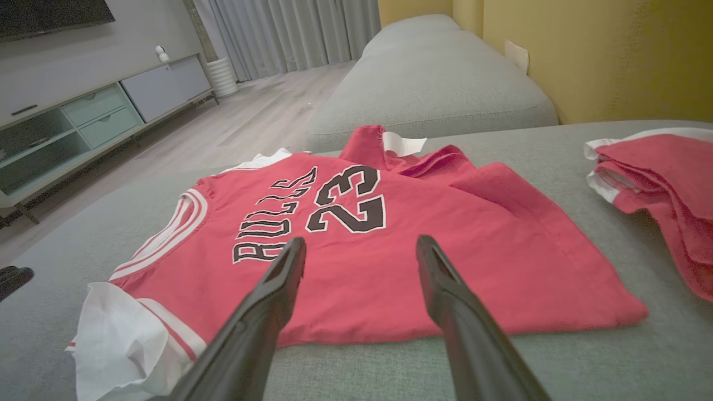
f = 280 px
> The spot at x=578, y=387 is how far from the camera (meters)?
0.139 meters
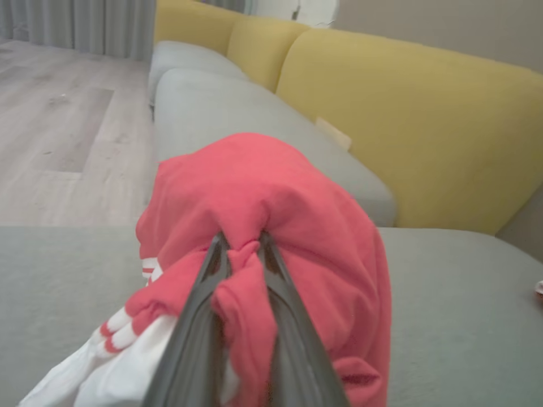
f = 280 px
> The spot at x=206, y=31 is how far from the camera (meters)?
2.304 meters
